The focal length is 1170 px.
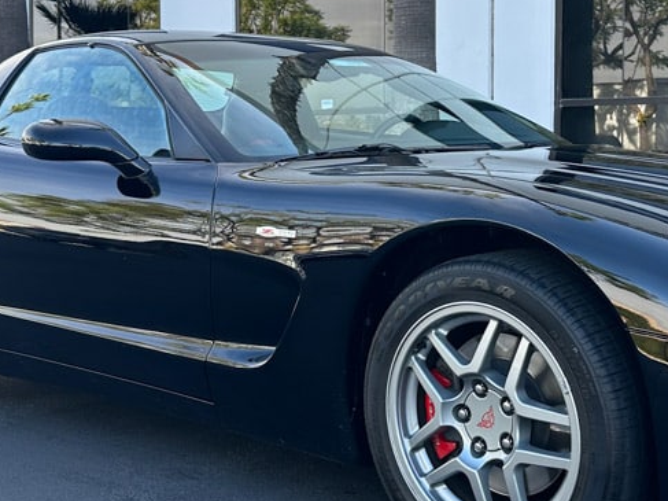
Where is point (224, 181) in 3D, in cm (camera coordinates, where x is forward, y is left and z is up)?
(326, 30, 19)

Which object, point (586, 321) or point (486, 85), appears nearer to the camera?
point (586, 321)

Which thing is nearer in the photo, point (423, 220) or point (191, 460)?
point (423, 220)

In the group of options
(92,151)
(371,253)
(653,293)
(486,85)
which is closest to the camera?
(653,293)

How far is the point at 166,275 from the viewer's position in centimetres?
332

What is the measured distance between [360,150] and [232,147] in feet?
1.22

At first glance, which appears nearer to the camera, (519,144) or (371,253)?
(371,253)

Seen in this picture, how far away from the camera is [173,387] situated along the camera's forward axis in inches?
132

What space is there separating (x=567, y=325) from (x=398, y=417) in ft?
1.78

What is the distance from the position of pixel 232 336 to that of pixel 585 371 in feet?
3.49

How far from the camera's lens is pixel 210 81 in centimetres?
365

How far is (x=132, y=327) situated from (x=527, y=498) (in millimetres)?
1314

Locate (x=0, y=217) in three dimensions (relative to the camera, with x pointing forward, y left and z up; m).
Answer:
(3.89, 1.06, 0.11)

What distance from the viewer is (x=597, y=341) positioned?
2.47m

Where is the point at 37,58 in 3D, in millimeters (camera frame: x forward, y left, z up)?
(4315, 1064, 698)

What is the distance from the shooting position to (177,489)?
3.52 metres

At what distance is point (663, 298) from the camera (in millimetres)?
2381

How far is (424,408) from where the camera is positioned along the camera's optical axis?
2.85 metres

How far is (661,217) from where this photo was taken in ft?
8.46

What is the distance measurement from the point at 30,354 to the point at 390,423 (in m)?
1.49

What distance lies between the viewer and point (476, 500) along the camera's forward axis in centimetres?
274

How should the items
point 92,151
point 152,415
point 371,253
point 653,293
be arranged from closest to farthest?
1. point 653,293
2. point 371,253
3. point 92,151
4. point 152,415

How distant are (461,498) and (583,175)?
0.87 m
